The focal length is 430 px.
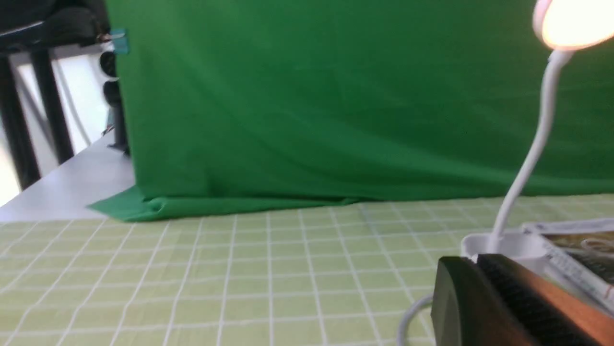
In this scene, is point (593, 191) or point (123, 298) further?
point (593, 191)

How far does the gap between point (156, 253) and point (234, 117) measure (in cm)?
21.2

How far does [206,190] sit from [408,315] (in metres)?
0.370

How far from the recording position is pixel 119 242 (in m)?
0.600

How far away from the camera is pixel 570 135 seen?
0.663 metres

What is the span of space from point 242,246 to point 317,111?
22.0 centimetres

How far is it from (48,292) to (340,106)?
0.431 m

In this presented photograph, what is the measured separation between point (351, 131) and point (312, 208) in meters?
0.134

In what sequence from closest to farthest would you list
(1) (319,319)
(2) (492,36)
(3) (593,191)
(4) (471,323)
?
(4) (471,323) < (1) (319,319) < (2) (492,36) < (3) (593,191)

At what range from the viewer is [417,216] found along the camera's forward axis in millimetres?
632

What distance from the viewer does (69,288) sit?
49.6cm

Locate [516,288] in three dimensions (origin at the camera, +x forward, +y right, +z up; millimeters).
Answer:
(98, 47, -25)

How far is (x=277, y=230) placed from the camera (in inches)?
24.07

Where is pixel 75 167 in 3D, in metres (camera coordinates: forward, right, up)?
(0.935, -0.502, 0.023)

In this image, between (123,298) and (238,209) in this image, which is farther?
(238,209)

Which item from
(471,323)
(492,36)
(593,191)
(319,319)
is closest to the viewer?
(471,323)

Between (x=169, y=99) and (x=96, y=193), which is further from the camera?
(x=96, y=193)

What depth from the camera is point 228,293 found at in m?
0.472

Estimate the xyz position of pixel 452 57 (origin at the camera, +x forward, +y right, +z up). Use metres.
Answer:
(0.598, 0.196, 0.166)

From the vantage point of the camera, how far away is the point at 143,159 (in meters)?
0.638

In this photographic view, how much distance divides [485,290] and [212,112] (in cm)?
55.9

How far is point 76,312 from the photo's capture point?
17.85 inches

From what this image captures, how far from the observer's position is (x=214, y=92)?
60.1cm
